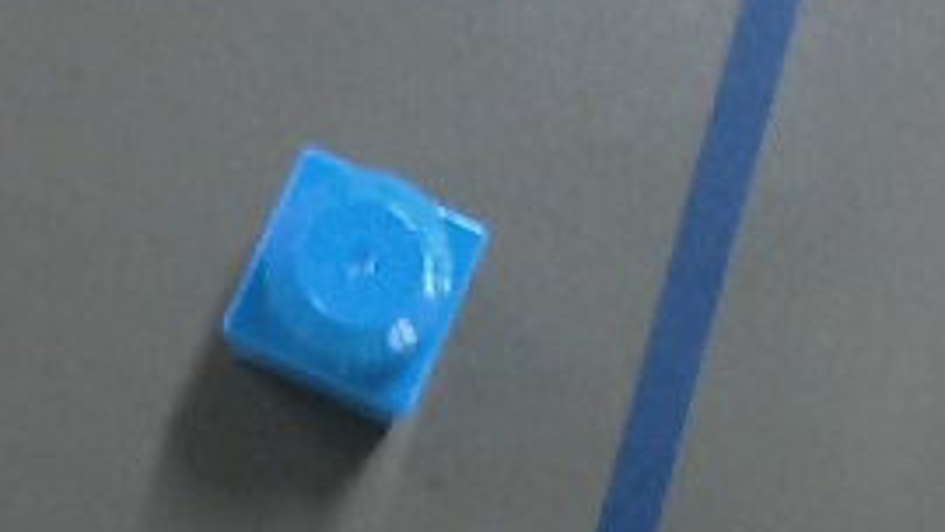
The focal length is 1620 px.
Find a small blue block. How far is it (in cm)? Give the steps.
Location: (355, 285)
Endpoints: (259, 242), (450, 328)
Apparent size = sqrt((450 - 259)**2 + (328 - 242)**2) = 209 px
Real size ~ 3.0 cm
Depth = focal length * real size / apparent size = 1620 * 3.0 / 209 = 23.3 cm
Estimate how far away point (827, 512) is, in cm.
27.9
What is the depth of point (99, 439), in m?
0.276
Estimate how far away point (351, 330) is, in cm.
22.3
